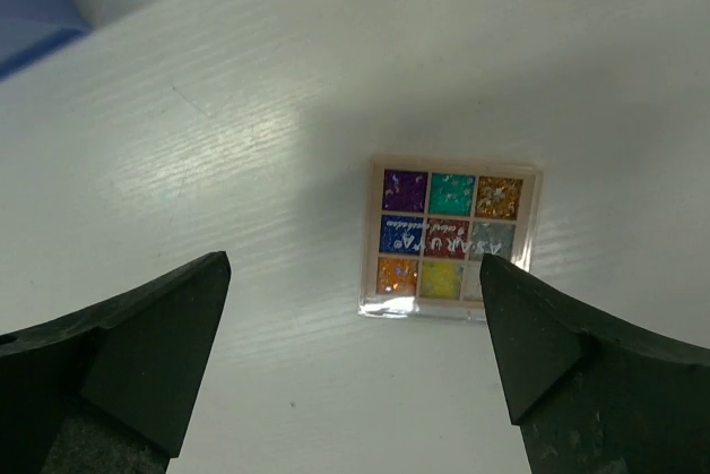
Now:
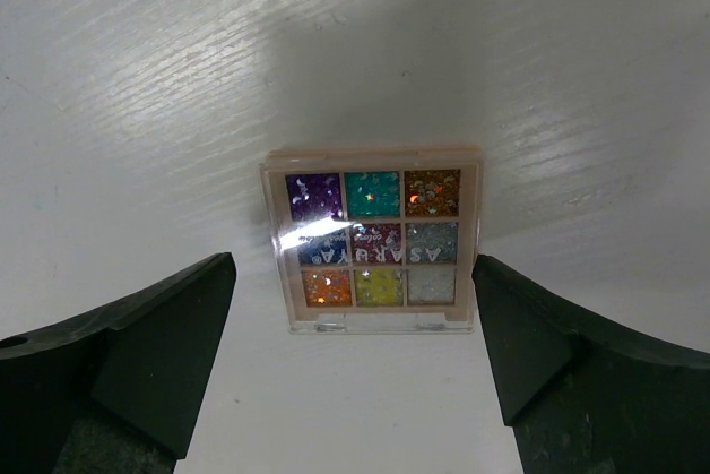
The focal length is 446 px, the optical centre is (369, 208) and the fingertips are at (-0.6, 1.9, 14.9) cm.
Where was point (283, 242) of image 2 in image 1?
[369, 228]
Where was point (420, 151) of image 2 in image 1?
[492, 162]
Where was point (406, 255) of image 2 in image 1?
[470, 250]
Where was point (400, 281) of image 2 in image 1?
[459, 276]
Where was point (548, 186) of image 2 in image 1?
[591, 200]
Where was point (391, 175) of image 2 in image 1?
[468, 179]
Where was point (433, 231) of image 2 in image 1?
[494, 231]
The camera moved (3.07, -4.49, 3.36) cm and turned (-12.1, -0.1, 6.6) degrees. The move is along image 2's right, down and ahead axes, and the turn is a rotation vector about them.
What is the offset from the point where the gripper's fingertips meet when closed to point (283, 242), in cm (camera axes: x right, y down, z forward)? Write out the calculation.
Match in image 1: (369, 228)
Lens distortion: small
With the camera's turn undone = (369, 228) rotated by (12.1, 0.1, -6.6) degrees = (367, 133)
Shift in y = 133 − 242 = -109 px
Pixels from centre = 133 − 208 = -75 px
Depth = (focal length × move down − pixels from centre × move ahead) ÷ shift = (446 × (-4.49) − (-75) × 3.36) ÷ (-109) = (-2002.54 − (-252)) ÷ (-109) = -1750.54 ÷ (-109) = 16.1 cm
Right of the camera = (x − centre x) × depth ÷ focal length = (283 − 369) × 16.1 ÷ 446 = -3.1 cm
Down from the camera = (y − centre y) × depth ÷ focal length = (242 − 208) × 16.1 ÷ 446 = 1.2 cm
Offset = (right, down, depth) − fingertips = (-3.1, 1.2, 16.1) − (-0.6, 1.9, 14.9) = (-2.5, -0.7, 1.2) cm
Between the fingers? maybe
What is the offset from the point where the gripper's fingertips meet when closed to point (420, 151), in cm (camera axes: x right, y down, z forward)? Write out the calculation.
Match in image 1: (492, 162)
Lens distortion: small
With the camera's turn undone = (492, 162) rotated by (12.1, 0.1, -6.6) degrees = (487, 48)
Shift in y = 48 − 151 = -103 px
Pixels from centre = 48 − 208 = -160 px
Depth = (focal length × move down − pixels from centre × move ahead) ÷ shift = (446 × (-4.49) − (-160) × 3.36) ÷ (-103) = (-2002.54 − (-537.6)) ÷ (-103) = -1464.94 ÷ (-103) = 14.2 cm
Right of the camera = (x − centre x) × depth ÷ focal length = (420 − 369) × 14.2 ÷ 446 = 1.6 cm
Down from the camera = (y − centre y) × depth ÷ focal length = (151 − 208) × 14.2 ÷ 446 = -1.8 cm
Offset = (right, down, depth) − fingertips = (1.6, -1.8, 14.2) − (-0.6, 1.9, 14.9) = (2.2, -3.7, -0.7) cm
Between the fingers? no
